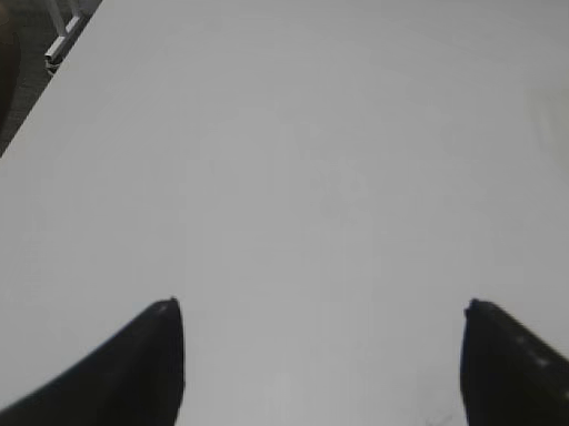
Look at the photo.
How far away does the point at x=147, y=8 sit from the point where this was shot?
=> It's roughly 24.2 in from the lens.
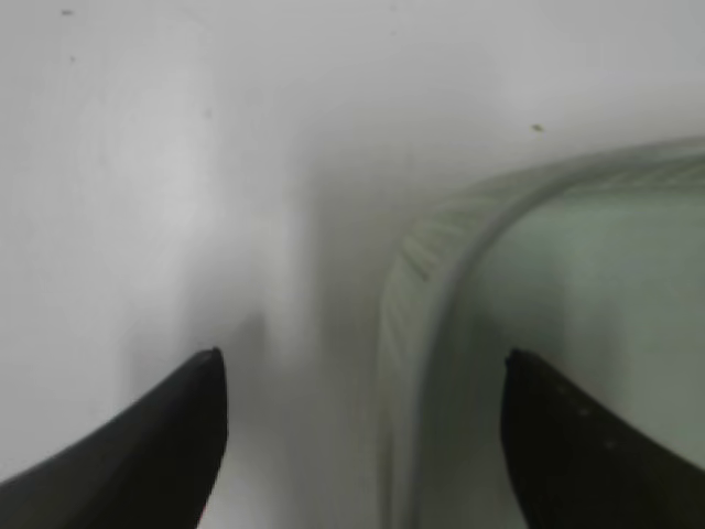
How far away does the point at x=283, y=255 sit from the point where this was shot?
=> It's roughly 6.3 in from the lens.
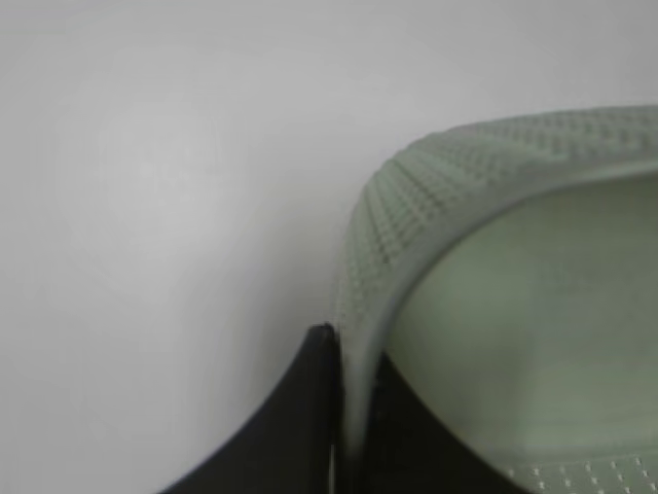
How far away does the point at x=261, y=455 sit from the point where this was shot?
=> It's roughly 2.7 in from the lens.
